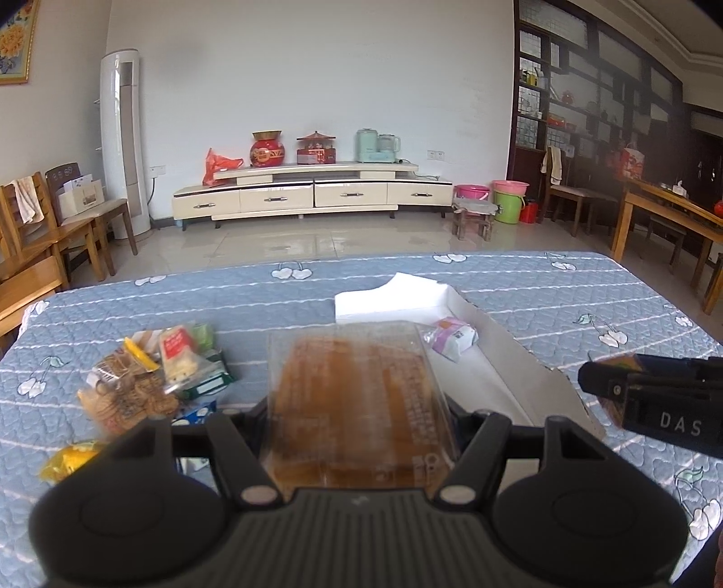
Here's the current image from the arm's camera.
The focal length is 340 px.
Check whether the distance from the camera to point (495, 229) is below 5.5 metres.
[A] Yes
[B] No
A
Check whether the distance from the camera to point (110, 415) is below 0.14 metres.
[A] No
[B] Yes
A
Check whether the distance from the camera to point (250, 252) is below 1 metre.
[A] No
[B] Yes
A
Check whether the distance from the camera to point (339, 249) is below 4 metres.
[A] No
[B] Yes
B
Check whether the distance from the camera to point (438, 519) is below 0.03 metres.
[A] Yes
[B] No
B
